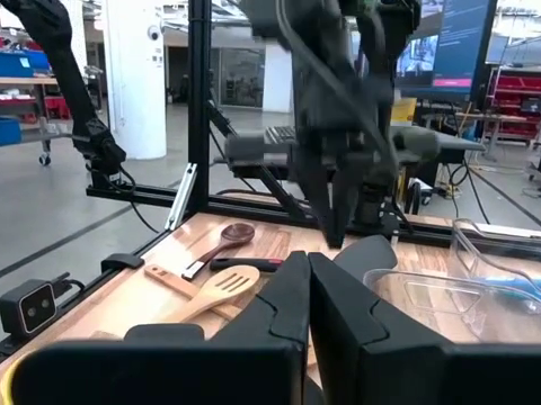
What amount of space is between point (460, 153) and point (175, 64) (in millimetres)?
4911

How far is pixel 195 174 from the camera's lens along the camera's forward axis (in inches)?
30.43

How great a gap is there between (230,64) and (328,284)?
522.9cm

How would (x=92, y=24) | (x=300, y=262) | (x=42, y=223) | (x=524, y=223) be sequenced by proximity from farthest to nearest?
(x=92, y=24) > (x=524, y=223) > (x=42, y=223) > (x=300, y=262)

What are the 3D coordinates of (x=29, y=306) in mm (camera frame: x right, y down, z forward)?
(-258, 112, 393)

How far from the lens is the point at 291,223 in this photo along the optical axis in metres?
0.765

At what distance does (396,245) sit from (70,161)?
4.621m

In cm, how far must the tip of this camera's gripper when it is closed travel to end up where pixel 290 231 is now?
63.2

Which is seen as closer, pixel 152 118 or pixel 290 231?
pixel 290 231

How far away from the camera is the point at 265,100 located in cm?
501.8

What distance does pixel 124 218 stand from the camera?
2.896 metres

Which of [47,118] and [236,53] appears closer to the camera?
[47,118]

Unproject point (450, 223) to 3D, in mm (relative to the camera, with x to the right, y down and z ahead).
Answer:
(404, 47, 819)

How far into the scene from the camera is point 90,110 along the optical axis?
788mm

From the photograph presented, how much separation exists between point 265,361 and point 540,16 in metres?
6.612

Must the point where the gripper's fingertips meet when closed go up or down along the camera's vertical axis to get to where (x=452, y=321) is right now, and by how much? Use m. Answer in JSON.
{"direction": "down", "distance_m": 0.138}

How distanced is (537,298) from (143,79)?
13.791 ft

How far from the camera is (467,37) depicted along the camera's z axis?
86.6cm

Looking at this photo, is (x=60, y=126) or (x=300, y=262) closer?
(x=300, y=262)

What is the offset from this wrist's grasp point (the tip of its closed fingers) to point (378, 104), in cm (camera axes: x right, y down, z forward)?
(6.6, -9.0, 15.5)

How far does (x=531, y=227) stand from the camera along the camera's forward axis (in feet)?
10.588

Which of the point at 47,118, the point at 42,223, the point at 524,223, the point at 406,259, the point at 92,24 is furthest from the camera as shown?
the point at 92,24

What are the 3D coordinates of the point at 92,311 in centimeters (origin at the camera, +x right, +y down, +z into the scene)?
(-22.0, 13.5, 45.5)

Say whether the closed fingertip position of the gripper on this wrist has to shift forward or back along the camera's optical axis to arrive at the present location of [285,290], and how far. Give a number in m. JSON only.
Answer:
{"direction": "back", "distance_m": 0.032}

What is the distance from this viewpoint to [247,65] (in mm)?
4916

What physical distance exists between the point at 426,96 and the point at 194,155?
2.174 feet

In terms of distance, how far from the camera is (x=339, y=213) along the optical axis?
12.26 inches
